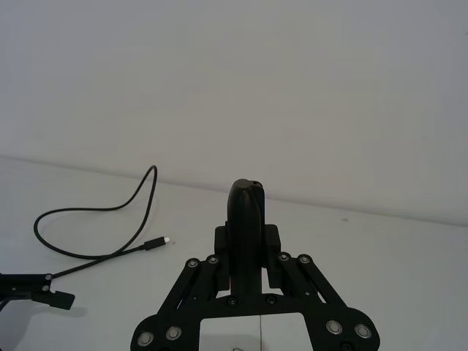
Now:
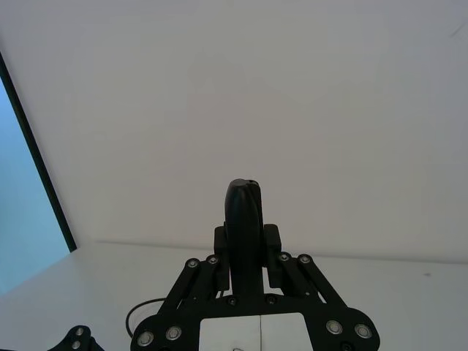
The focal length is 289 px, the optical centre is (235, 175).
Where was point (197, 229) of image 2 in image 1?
[125, 151]
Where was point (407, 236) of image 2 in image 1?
[336, 182]
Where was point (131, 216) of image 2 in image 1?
[48, 128]
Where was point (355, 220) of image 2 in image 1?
[291, 160]
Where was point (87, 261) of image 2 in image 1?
out of view
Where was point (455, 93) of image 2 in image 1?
[411, 39]
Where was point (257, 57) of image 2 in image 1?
out of view
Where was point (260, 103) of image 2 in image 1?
[215, 11]
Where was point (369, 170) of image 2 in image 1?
[315, 108]
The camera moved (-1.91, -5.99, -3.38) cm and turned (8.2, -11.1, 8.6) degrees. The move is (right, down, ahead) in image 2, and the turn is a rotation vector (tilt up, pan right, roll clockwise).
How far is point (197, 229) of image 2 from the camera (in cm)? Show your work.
Match in image 1: (125, 151)
Lens distortion: small
Without the rotation = (125, 151) rotated by (-8.2, 11.1, -8.6) degrees = (186, 204)
Parallax in y = 204 − 229 = -25 px
Pixels from centre = 204 − 175 = 29 px
Depth = (focal length × move down − pixels from centre × move ahead) ÷ parallax = (289 × (-5.99) − 29 × (-3.38)) ÷ (-25) = (-1731.11 − (-98.02)) ÷ (-25) = -1633.09 ÷ (-25) = 65.3 cm
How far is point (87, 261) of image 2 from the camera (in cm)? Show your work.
Match in image 1: out of view, so can't triangulate
Depth ≈ 65.9 cm
